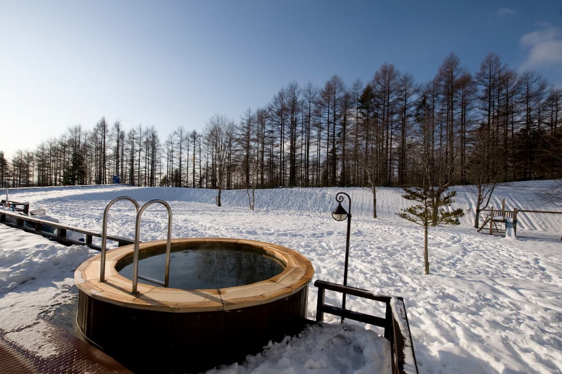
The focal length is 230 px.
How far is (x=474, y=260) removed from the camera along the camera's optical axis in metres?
6.61

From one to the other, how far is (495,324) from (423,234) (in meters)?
7.17

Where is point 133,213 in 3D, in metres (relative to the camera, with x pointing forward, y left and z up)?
(12.74, 8.24, -1.46)

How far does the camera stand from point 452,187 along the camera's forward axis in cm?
2051

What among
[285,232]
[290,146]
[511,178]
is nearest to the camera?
[285,232]

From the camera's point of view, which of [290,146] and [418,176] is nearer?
[418,176]

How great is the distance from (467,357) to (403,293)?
1809 millimetres

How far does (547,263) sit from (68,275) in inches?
457

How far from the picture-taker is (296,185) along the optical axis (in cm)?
2875

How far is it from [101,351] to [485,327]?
4.83 meters

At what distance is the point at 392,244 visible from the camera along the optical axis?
8.05 metres

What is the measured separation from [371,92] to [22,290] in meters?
28.1

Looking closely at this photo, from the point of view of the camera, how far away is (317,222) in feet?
41.1

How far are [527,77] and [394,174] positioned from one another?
1457 centimetres

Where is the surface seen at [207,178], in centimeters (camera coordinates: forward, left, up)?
(3489, 1115, 128)

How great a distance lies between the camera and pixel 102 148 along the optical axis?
35.1 meters

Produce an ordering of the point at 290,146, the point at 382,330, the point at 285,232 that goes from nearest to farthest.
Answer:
the point at 382,330
the point at 285,232
the point at 290,146

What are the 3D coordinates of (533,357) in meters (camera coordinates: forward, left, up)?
(2.68, -2.91, -1.96)

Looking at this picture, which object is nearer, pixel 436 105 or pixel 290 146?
pixel 436 105

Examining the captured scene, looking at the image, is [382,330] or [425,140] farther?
[425,140]

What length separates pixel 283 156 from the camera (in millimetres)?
29103

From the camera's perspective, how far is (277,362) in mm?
2251

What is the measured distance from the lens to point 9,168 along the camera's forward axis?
37.9m
